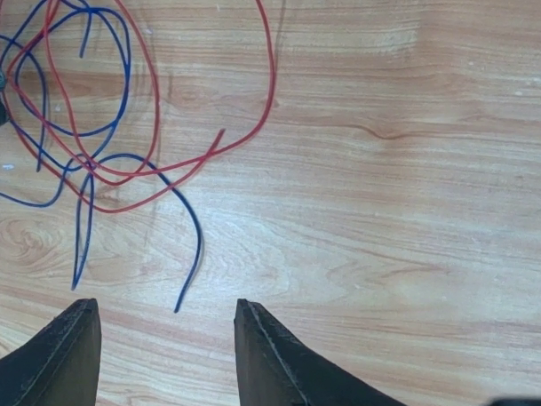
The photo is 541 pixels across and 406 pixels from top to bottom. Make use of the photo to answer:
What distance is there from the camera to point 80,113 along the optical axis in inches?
13.28

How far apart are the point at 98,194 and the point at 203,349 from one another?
4.44 inches

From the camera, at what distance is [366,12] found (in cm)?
29.6

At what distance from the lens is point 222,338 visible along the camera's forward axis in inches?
12.80

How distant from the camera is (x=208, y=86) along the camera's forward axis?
0.317m

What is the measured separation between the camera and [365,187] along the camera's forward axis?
11.84 inches

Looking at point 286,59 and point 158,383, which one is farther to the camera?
point 158,383

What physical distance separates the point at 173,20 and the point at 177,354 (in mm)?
191

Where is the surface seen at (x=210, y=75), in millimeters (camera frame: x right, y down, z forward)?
(-33, -69, 316)

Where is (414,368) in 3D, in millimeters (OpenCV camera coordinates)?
(71, 84, 301)

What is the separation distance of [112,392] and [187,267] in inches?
3.92

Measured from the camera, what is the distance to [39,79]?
34.3cm

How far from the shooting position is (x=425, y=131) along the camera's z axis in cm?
29.3

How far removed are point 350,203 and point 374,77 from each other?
0.062 meters

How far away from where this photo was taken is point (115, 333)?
342 mm

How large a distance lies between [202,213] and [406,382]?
0.455ft

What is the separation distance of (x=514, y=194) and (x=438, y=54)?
73 millimetres

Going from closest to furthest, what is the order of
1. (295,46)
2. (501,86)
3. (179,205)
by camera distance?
(501,86) → (295,46) → (179,205)

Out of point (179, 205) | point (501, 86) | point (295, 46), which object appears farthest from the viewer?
point (179, 205)

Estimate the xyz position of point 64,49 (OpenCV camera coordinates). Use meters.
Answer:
(-0.124, -0.093, 0.337)

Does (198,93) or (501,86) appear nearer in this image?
(501,86)

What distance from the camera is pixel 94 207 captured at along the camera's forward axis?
0.339 meters

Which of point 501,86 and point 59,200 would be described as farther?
point 59,200
